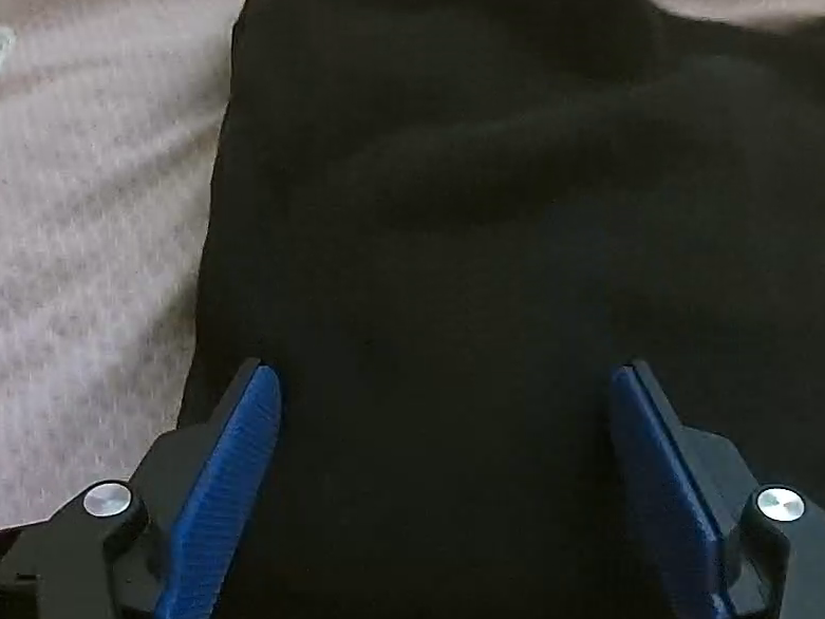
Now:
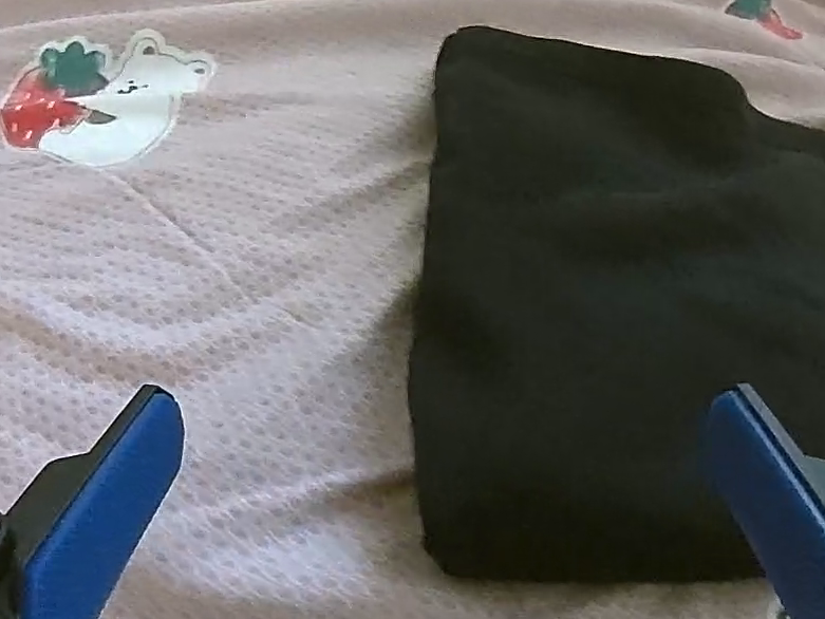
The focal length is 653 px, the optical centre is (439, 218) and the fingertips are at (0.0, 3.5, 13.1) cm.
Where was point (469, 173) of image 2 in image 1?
[269, 124]
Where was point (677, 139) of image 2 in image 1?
[556, 52]
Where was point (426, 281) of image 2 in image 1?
[205, 271]
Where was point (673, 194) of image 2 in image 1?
[550, 119]
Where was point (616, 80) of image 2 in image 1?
out of view
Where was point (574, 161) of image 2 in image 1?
[416, 91]
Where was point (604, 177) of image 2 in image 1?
[457, 108]
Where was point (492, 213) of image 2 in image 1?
[298, 171]
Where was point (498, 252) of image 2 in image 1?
[298, 224]
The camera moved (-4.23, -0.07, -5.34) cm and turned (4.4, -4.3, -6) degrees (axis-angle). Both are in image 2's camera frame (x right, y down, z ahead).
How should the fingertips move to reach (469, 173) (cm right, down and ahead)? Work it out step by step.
Match in image 1: (269, 124)
Lens distortion: small
Without the rotation = (269, 124) rotated by (-4.4, 4.3, 6) degrees = (329, 161)
Shift in x = 329 − 469 = -140 px
Pixels from centre = 329 − 439 = -110 px
Depth = (focal length × move right − pixels from centre × move ahead) / shift = (653 × (-4.23) − (-110) × (-5.34)) / (-140) = (-2762.19 − 587.4) / (-140) = -3349.59 / (-140) = 23.9 cm
Right of the camera = (x − centre x) × depth / focal length = (469 − 439) × 23.9 / 653 = 1.1 cm
Down from the camera = (y − centre y) × depth / focal length = (173 − 218) × 23.9 / 653 = -1.6 cm
From the fingertips = (right, down, depth) − fingertips = (1.1, -1.6, 23.9) − (0.0, 3.5, 13.1) = (1.1, -5.1, 10.8) cm
Between the fingers? no
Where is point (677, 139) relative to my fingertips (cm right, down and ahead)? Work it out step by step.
Match in image 1: (556, 52)
Lens distortion: too large to triangulate
Depth ≈ 26.7 cm
Right of the camera ≈ 10.3 cm
Down from the camera ≈ -3.4 cm
From the fingertips = (right, down, depth) − fingertips = (10.3, -3.4, 26.7) − (0.0, 3.5, 13.1) = (10.3, -6.9, 13.6) cm
Between the fingers? no
